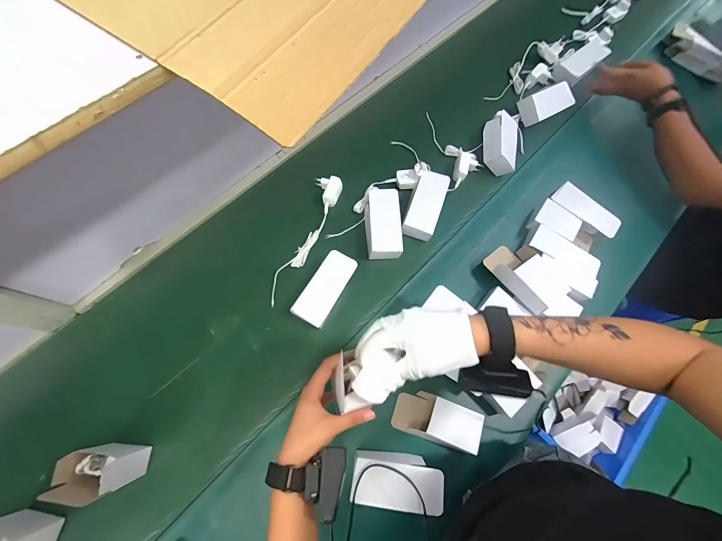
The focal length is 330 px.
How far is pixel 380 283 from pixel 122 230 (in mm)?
512

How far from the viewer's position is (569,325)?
1.054 ft

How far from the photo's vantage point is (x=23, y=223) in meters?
0.502

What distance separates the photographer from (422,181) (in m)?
0.718

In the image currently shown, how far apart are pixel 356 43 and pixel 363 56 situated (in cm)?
1.3

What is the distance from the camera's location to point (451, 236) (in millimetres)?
721

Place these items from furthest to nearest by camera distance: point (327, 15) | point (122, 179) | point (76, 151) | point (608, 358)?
point (122, 179)
point (76, 151)
point (608, 358)
point (327, 15)

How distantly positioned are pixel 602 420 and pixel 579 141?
83.0cm

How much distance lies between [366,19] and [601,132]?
0.896m

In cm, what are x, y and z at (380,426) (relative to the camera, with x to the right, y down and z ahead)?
(3.6, 28.3, 59.0)

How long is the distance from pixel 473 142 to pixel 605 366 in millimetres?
668

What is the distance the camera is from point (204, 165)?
681 millimetres

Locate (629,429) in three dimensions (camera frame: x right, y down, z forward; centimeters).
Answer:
(83.6, 49.8, 101.7)

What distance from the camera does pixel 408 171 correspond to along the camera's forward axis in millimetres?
733

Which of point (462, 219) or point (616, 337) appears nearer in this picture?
point (616, 337)

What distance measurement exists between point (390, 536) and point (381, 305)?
0.435 metres

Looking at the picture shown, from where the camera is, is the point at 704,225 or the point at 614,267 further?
the point at 704,225

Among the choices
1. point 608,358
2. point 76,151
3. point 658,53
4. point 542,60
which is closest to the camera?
point 608,358

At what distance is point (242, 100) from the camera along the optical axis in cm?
24.6

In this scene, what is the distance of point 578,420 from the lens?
997 mm

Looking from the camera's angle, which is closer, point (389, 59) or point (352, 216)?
point (352, 216)

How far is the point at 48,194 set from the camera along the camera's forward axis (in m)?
0.521

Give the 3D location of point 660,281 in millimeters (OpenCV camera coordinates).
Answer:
(946, 35, 1028)
